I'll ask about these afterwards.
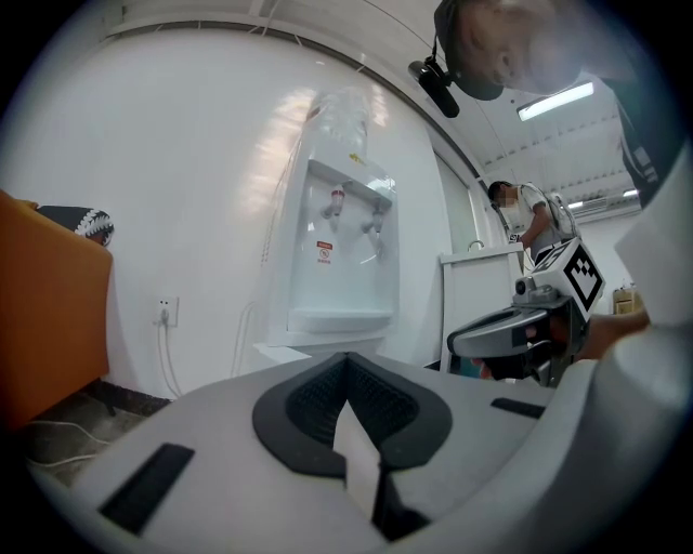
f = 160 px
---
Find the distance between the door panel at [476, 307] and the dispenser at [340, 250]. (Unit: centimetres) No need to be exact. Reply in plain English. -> The actual distance between the door panel at [476, 307] and the dispenser at [340, 250] is close to 95 cm.
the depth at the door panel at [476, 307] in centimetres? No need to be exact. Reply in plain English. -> The door panel at [476, 307] lies at roughly 80 cm from the camera.
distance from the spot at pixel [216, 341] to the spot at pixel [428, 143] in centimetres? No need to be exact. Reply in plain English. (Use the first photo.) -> The segment joining the spot at pixel [216, 341] and the spot at pixel [428, 143] has a length of 222 cm.
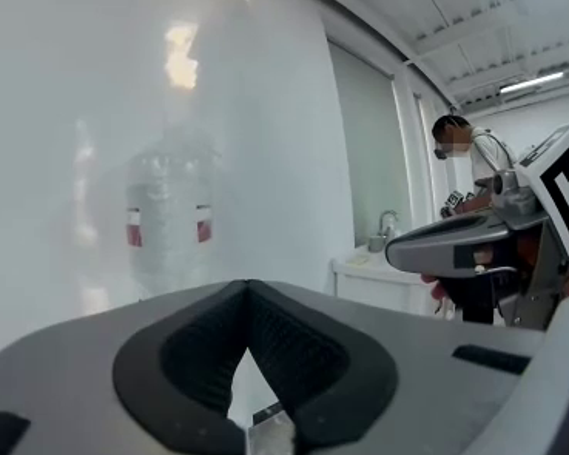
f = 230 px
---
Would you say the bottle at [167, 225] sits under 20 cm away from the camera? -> no
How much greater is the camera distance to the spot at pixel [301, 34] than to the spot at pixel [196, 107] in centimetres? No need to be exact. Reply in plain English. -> The front-to-back separation from the spot at pixel [196, 107] back to the spot at pixel [301, 34] is 38 cm.
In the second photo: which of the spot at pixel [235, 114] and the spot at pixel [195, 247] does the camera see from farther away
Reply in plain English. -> For the spot at pixel [235, 114] versus the spot at pixel [195, 247], the deeper object is the spot at pixel [235, 114].
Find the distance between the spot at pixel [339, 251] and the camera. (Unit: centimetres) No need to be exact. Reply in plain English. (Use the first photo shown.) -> The spot at pixel [339, 251] lies at roughly 34 cm from the camera.
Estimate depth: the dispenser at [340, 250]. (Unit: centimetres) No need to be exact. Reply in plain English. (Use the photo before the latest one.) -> The range from the camera to the dispenser at [340, 250] is 34 cm.
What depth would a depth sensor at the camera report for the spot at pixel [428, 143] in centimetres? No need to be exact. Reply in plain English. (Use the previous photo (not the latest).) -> The distance from the camera to the spot at pixel [428, 143] is 134 cm.
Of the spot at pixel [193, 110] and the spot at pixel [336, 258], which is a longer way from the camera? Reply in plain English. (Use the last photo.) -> Given the spot at pixel [193, 110] and the spot at pixel [336, 258], the farther one from the lens is the spot at pixel [336, 258].
